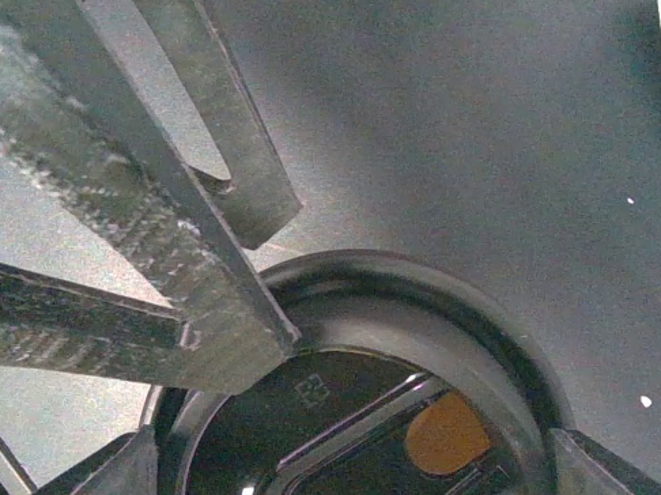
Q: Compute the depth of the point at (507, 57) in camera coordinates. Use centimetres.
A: Approximately 21.1 centimetres.
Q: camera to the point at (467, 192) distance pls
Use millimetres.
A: Approximately 211 millimetres.
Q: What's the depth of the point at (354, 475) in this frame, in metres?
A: 0.099 metres or so.
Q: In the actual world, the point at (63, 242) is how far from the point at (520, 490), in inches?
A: It comes to 7.8 inches.
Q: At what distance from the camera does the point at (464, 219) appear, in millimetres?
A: Roughly 211 millimetres.
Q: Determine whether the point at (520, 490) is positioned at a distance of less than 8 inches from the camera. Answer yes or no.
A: Yes
